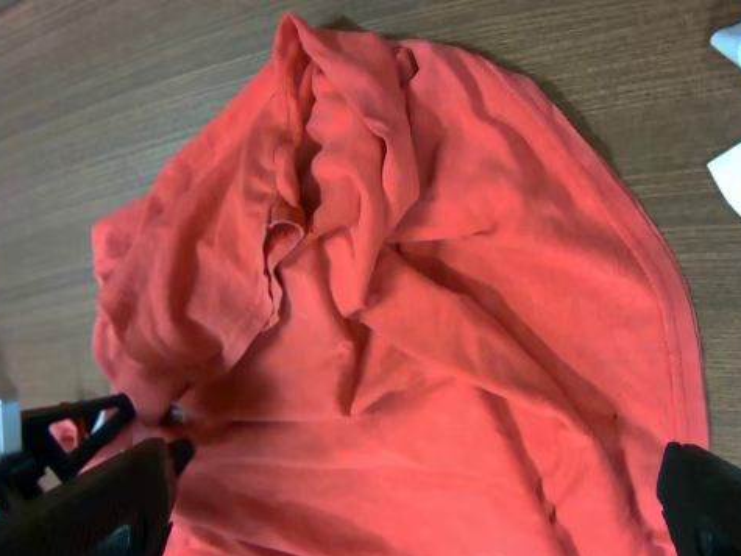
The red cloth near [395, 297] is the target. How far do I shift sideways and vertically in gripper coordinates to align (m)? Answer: Move the gripper 0.020 m left and 0.059 m down.
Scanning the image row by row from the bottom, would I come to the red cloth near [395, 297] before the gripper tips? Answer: No.
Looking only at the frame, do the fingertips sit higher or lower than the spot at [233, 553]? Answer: The fingertips are higher in the frame.
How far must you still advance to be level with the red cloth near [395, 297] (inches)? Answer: Approximately 7.4 in.
